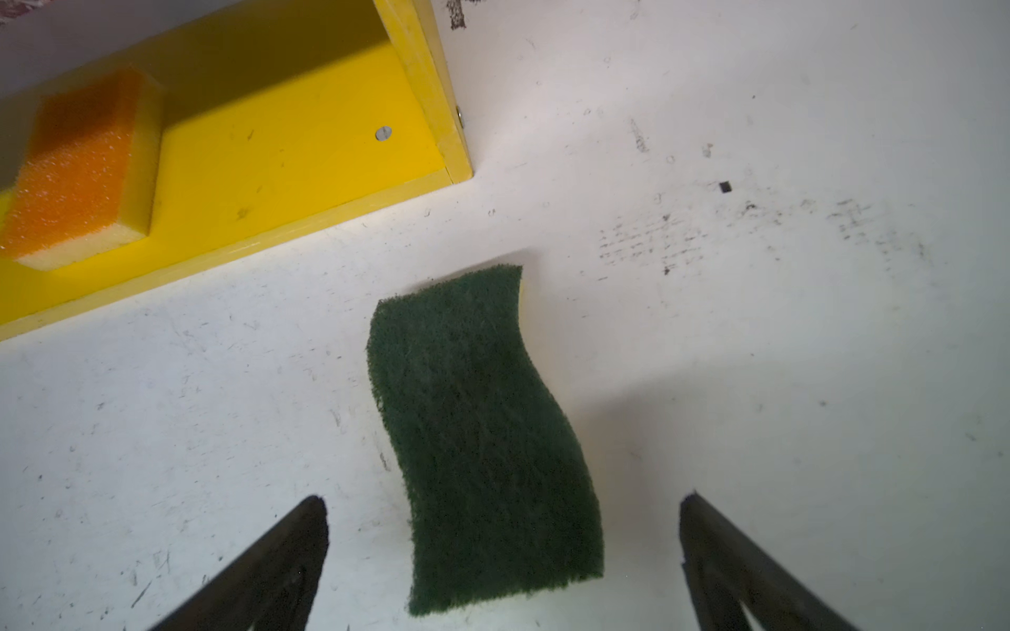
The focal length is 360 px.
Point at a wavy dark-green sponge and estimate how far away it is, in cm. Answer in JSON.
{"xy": [482, 437], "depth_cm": 13.0}
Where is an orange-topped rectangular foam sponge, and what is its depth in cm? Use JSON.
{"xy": [86, 141], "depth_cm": 20.8}
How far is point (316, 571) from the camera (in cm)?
9.0
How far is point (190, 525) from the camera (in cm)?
16.3
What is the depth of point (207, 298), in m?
0.199
